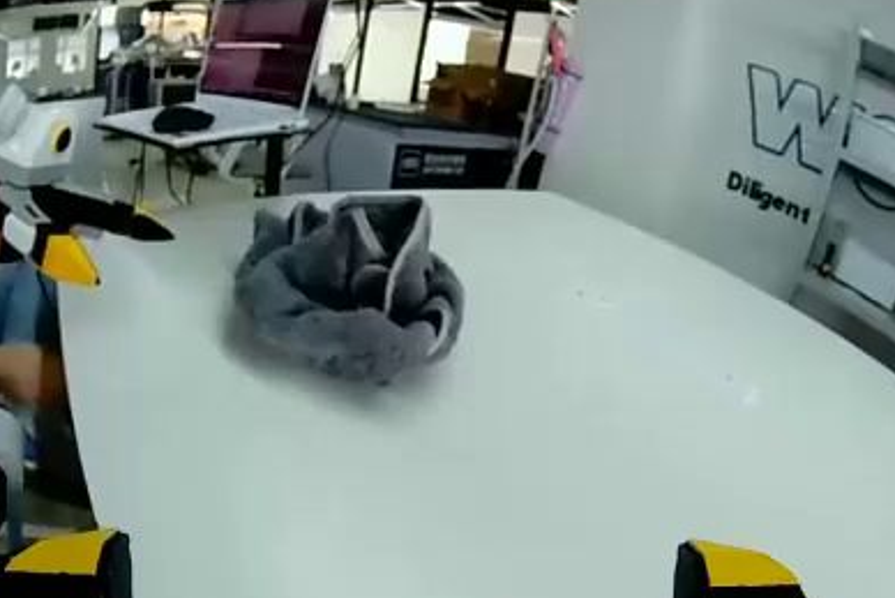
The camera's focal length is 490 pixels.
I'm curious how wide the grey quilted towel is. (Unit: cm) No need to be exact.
around 19 centimeters

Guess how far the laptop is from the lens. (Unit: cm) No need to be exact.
around 77 centimeters

